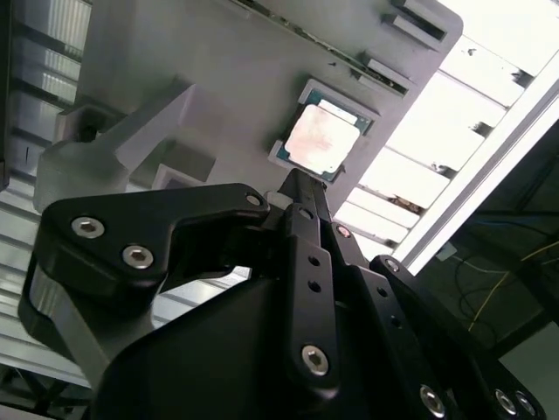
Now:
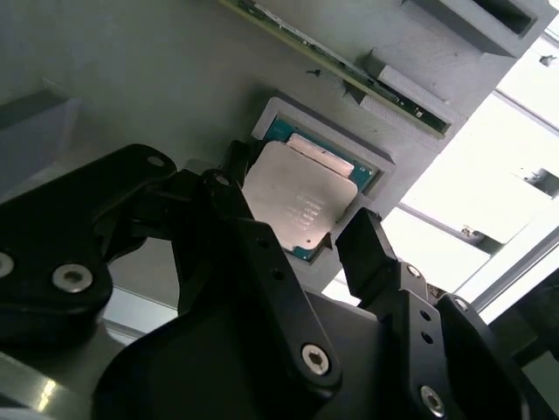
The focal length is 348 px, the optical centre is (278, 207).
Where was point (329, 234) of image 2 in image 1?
[343, 163]
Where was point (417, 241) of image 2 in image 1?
[400, 171]
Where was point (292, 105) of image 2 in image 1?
[320, 83]
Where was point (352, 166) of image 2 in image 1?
[356, 118]
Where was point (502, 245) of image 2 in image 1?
[456, 172]
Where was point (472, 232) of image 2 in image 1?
[438, 166]
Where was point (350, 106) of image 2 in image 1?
[353, 82]
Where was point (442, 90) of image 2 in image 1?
[406, 71]
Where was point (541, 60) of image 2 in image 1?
[465, 52]
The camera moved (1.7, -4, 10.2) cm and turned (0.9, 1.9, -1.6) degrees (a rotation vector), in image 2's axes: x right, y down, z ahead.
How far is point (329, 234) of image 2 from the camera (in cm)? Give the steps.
Same point in image 1: (343, 163)
Lens distortion: small
Without the rotation = (343, 163) rotated by (-0.9, -1.9, 1.6) degrees = (332, 170)
Disparity in y = 170 - 234 = -64 px
Pixels from centre = 170 - 207 = -37 px
Depth = (focal length × move down - pixels from centre × move ahead) / disparity = (348 × (-4) - (-37) × 10.2) / (-64) = (-1392 - (-377.4)) / (-64) = -1014.6 / (-64) = 15.9 cm
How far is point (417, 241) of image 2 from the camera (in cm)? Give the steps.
Same point in image 1: (400, 171)
Lens distortion: small
Without the rotation = (400, 171) rotated by (-0.9, -1.9, 1.6) degrees = (388, 180)
Disparity in y = 180 - 241 = -61 px
Pixels from centre = 180 - 207 = -27 px
Depth = (focal length × move down - pixels from centre × move ahead) / disparity = (348 × (-4) - (-27) × 10.2) / (-61) = (-1392 - (-275.4)) / (-61) = -1116.6 / (-61) = 18.3 cm
